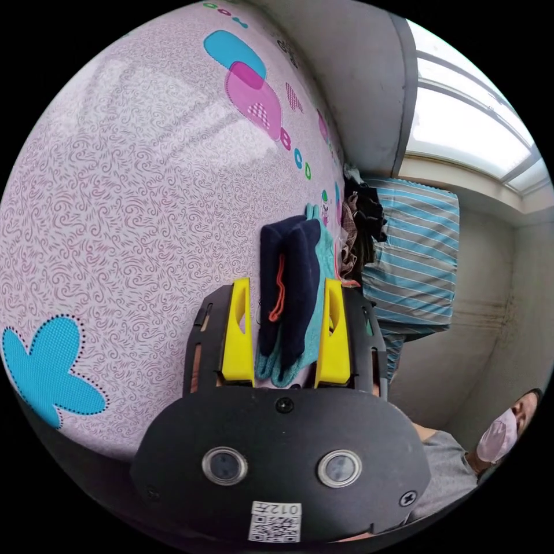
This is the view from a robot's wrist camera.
When pixel (153, 338) and pixel (385, 187) are compared by camera distance, the farther is pixel (385, 187).
Straight-line distance, pixel (385, 187) to pixel (384, 248): 578 millimetres.
The estimated depth of pixel (411, 301) from the camera is 1114 millimetres.
Between pixel (384, 248) and pixel (140, 223), the one more in the foreground is pixel (140, 223).
In the real scene, pixel (414, 212) and pixel (140, 223) are separated by 1677 millimetres, point to point.
In camera coordinates, pixel (417, 331) has a depth of 1155 millimetres.
Pixel (414, 212) sits 1040 millimetres from the camera.
